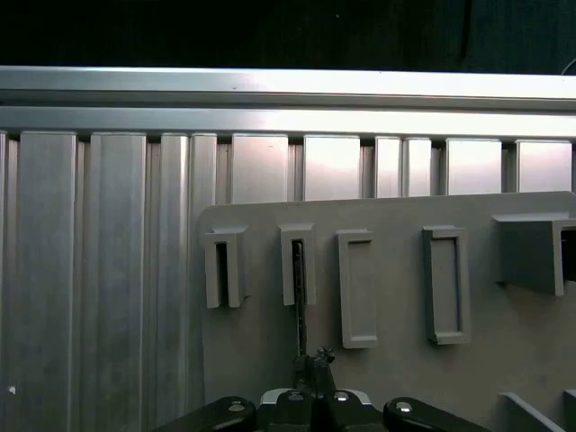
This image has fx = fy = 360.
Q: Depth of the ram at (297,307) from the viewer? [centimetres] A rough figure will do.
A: Somewhere near 18 cm.
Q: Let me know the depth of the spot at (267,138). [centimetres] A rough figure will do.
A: 20 cm from the camera.
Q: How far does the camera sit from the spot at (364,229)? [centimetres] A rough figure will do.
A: Its depth is about 19 cm.
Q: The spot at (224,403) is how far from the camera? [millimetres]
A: About 108 mm.
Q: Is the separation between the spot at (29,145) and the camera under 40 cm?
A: Yes
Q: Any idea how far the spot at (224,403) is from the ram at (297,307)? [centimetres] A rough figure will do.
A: It's about 7 cm.
